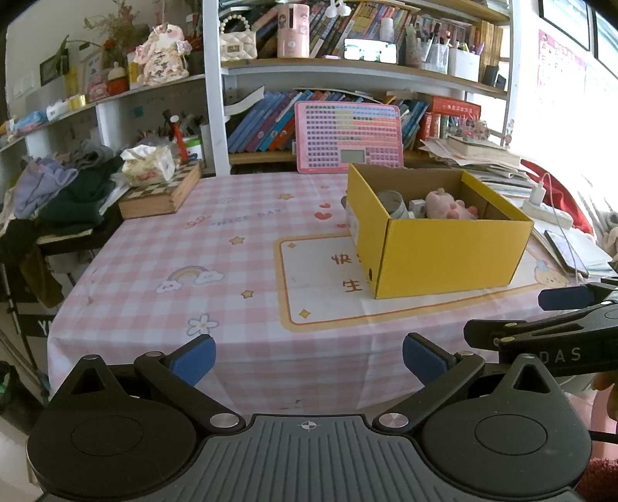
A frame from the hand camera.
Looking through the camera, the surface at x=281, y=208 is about 58.8cm away.
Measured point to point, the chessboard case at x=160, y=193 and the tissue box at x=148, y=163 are 9.5cm apart.
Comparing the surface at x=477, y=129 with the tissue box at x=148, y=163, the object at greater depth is the surface at x=477, y=129.
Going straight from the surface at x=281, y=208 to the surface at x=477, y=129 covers 76.0cm.
